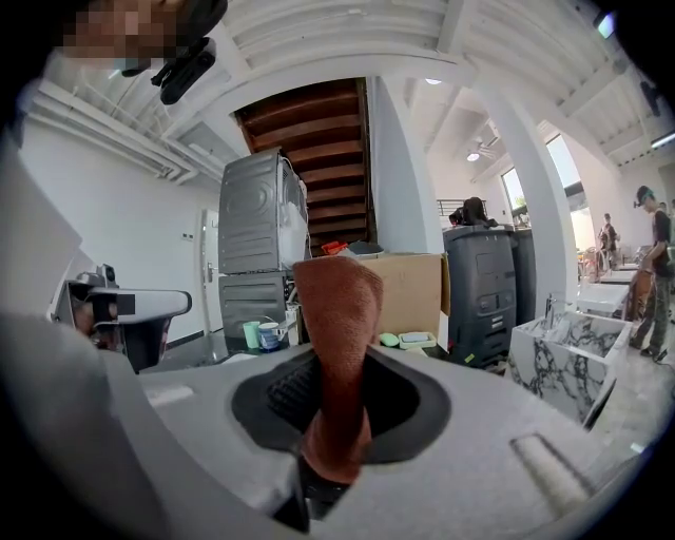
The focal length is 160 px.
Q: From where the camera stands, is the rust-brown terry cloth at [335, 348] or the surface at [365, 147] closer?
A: The rust-brown terry cloth at [335, 348]
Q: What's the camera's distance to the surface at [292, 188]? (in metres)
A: ~1.102 m
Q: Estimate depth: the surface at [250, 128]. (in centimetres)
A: ~124.0 cm
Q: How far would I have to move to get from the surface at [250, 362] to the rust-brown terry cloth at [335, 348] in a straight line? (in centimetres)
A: ~4.6 cm
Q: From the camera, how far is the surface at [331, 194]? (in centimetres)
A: ~200.5 cm
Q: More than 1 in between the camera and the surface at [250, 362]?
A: Yes
